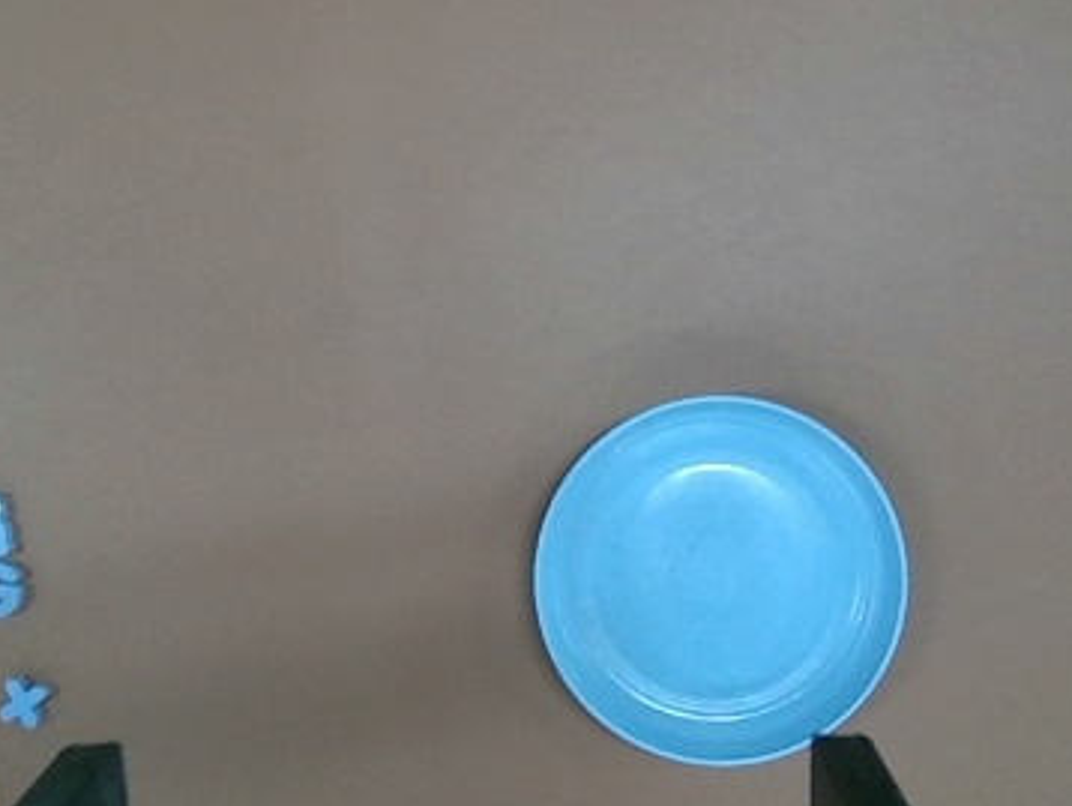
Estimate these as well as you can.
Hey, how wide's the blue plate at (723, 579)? about 19.6cm
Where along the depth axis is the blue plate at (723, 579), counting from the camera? about 63.5cm
